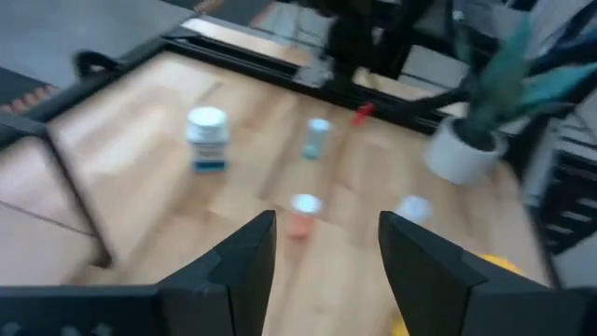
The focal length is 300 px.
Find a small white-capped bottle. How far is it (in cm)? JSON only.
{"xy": [208, 139], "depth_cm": 37.5}
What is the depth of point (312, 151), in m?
0.464
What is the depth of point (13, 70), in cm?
165.6
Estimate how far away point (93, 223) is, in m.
0.255
